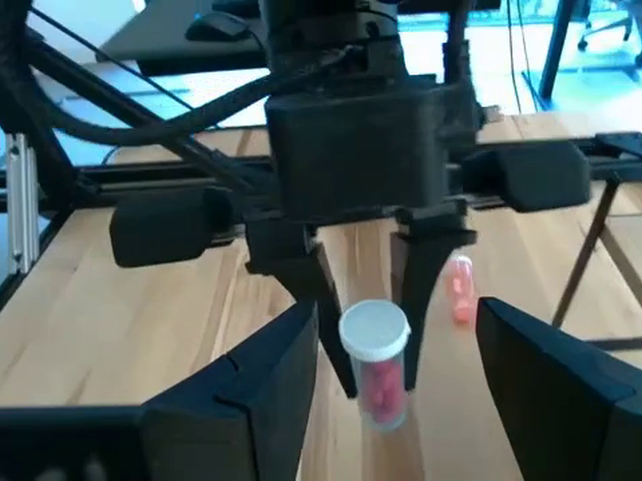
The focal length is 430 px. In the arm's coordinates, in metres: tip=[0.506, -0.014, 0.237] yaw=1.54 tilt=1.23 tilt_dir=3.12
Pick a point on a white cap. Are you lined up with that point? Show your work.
White cap: at (376, 350)
Spot straight below the gripper: below the image
Error right in the image ≈ -0.009 m
Error up in the image ≈ 0.025 m
Image right, in the arm's axes = (cos(yaw), sin(yaw)) = (cos(1.54), sin(1.54)) = (0.031, 1.000)
Image up, in the arm's axes = (-sin(yaw), cos(yaw)) = (-1.000, 0.031)
Move = error right × image right + error up × image up = -0.009 × (0.031, 1.000) + 0.025 × (-1.000, 0.031) = (-0.025, -0.008) m
New position = tip + move = (0.506, -0.014) + (-0.025, -0.008) = (0.481, -0.022) m
Distance to move = √((-0.025)² + (-0.008)²) = 0.026 m
Lined up (within 0.02 m)? 0.026 ≥ 0.02, so no
